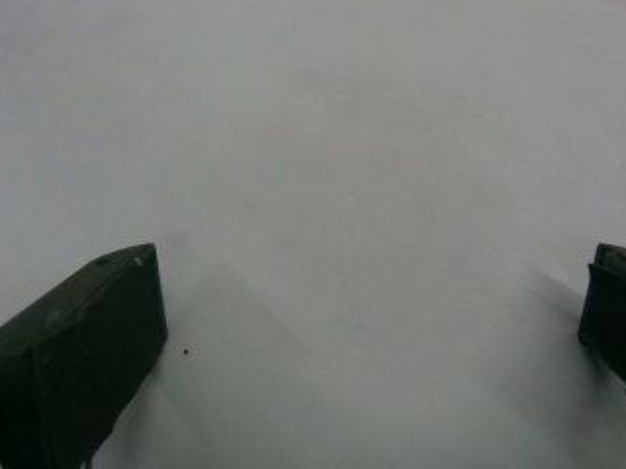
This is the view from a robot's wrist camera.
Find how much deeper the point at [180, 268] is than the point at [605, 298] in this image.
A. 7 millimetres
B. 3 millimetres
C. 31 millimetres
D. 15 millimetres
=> C
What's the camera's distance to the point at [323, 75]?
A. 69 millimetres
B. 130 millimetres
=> B
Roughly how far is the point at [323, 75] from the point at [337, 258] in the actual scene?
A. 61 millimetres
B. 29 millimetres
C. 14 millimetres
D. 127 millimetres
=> A
